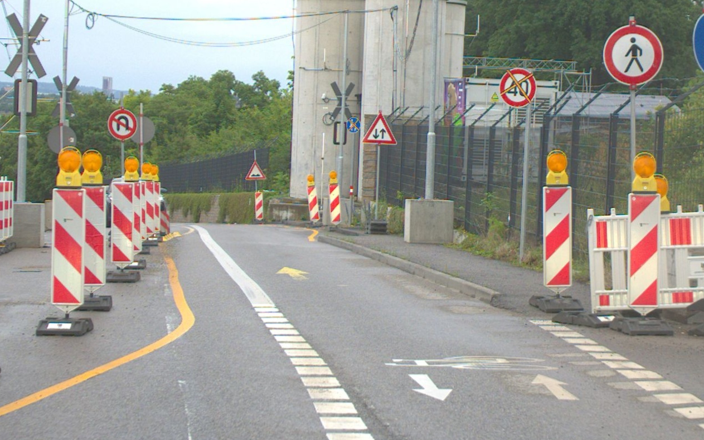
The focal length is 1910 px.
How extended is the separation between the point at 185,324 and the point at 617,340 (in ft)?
13.5

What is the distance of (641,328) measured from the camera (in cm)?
1767

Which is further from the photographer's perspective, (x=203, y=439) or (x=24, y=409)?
(x=24, y=409)

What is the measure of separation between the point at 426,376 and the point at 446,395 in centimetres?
113

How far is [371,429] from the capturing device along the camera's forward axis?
11015mm

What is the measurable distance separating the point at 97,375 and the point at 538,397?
3.18 m

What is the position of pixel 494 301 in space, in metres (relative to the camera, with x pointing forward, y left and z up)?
(20.73, -1.55, -0.88)

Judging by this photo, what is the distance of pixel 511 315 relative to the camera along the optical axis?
19.2 meters

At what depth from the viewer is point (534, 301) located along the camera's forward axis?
1991 cm

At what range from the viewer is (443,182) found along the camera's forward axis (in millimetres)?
37499

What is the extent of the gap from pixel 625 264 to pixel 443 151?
70.2 feet

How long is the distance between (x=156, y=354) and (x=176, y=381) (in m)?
1.59

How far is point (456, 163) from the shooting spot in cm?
4066

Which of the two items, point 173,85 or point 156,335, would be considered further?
point 173,85

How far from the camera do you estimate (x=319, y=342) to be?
1611 centimetres

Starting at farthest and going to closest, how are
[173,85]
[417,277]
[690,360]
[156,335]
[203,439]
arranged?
[173,85] → [417,277] → [156,335] → [690,360] → [203,439]

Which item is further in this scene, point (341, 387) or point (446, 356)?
point (446, 356)

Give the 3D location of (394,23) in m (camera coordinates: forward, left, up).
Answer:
(73.10, -1.62, 7.48)

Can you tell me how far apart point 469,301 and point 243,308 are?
262cm

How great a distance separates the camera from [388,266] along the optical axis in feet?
90.8

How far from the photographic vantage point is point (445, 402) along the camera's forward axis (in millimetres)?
12152

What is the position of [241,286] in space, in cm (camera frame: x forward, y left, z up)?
(2329, 135, -80)

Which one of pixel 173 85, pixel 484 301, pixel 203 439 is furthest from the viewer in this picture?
pixel 173 85
